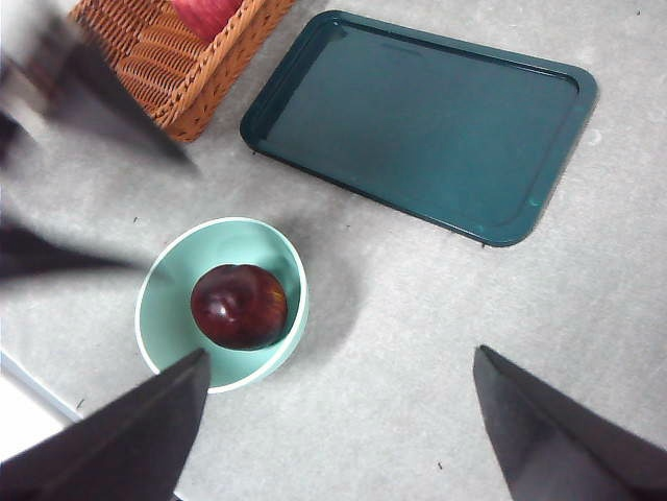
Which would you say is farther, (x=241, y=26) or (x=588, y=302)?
(x=241, y=26)

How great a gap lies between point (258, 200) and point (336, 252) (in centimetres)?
8.8

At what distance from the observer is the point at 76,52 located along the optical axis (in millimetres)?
202

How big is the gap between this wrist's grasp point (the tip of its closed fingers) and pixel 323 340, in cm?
22.5

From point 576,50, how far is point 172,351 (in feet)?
1.286

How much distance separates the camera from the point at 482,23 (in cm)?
42.2

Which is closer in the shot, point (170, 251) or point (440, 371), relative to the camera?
point (440, 371)

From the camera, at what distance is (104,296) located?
40.4 centimetres

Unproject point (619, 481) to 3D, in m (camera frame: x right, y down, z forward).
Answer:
(0.040, 0.033, 0.067)

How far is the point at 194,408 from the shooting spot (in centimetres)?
11.1

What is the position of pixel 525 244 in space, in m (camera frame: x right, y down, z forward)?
(0.131, -0.003, 0.336)

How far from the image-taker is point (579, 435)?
7.9cm

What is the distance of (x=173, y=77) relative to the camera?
473mm

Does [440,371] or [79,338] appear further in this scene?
[79,338]

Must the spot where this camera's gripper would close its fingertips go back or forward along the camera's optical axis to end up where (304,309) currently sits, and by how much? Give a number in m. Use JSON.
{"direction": "forward", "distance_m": 0.178}

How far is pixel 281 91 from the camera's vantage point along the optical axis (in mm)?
444

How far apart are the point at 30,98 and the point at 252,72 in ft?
0.949

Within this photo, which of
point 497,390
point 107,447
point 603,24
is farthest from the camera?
point 603,24

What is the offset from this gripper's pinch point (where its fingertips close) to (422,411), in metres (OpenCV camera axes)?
(0.052, 0.077, 0.187)

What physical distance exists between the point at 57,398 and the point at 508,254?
0.367 meters

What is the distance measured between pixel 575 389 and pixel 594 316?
49 millimetres

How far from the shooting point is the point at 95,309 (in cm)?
40.2

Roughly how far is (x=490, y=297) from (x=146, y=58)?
420 millimetres

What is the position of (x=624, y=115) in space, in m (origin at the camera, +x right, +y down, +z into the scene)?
(0.214, -0.101, 0.357)

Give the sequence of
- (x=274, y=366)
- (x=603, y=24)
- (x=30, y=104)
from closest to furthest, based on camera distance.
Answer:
(x=30, y=104) → (x=274, y=366) → (x=603, y=24)

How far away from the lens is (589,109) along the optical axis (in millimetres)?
358

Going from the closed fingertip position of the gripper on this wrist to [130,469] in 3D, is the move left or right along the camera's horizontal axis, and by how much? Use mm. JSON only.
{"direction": "left", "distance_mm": 39}
